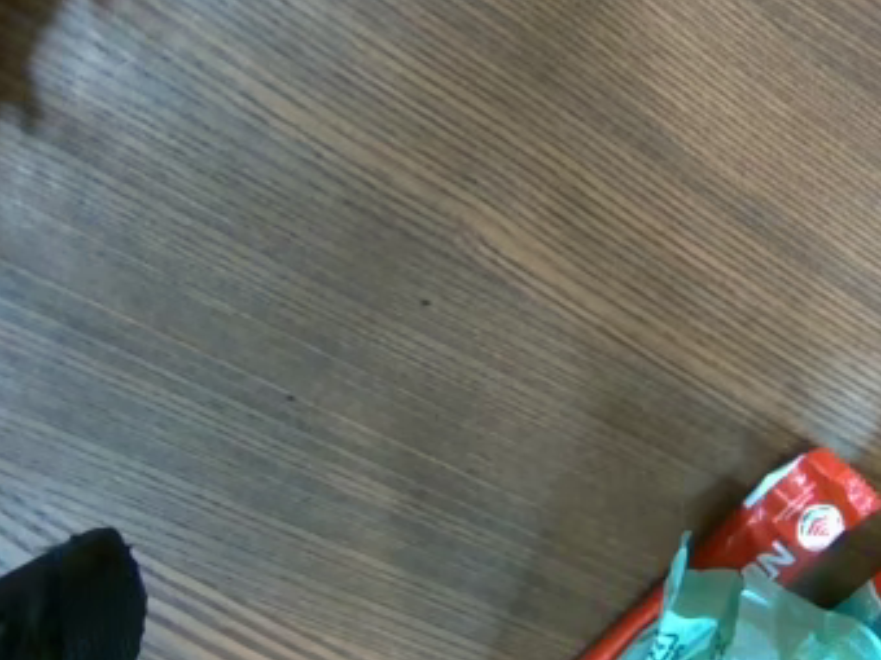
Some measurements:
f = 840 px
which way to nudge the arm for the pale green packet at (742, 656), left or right Right, that's it.
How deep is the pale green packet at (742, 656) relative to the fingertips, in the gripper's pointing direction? 80 millimetres.
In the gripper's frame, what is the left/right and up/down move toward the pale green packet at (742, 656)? It's 47 millimetres to the right and 110 millimetres down.
